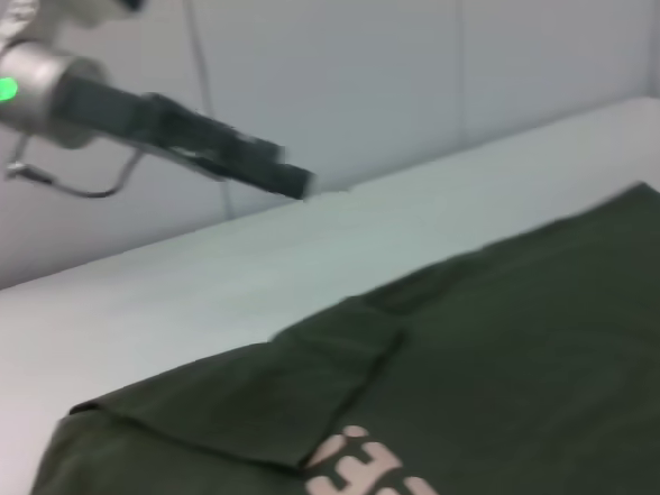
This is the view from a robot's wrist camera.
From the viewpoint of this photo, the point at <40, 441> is 0.51 m away.
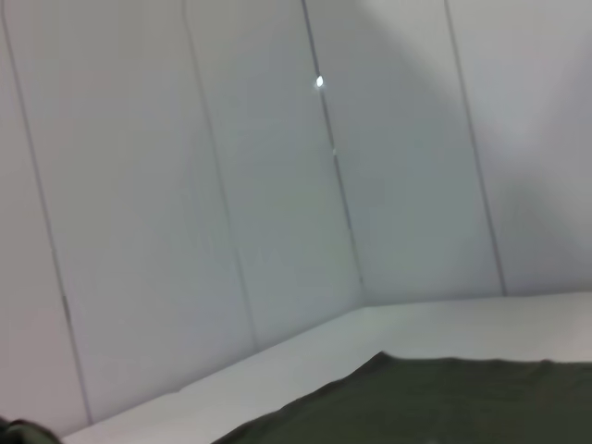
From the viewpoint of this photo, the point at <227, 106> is 1.22 m away.
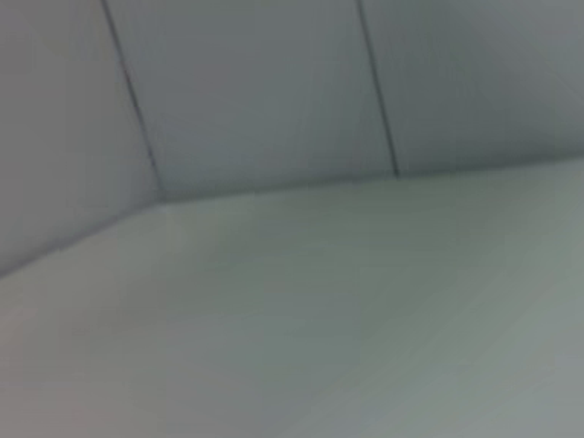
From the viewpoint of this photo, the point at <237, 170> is 1.20 m away.
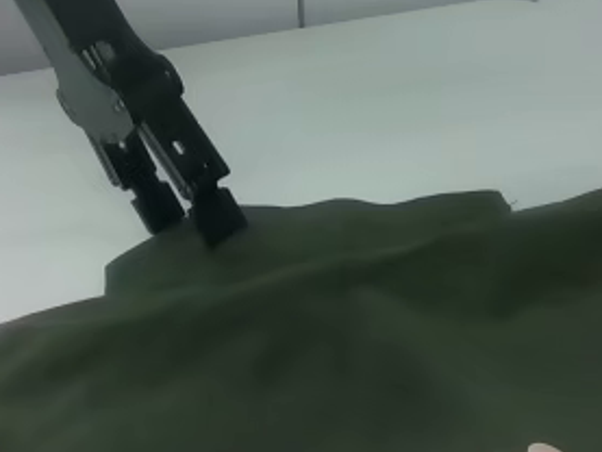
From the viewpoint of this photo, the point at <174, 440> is 0.45 m away.
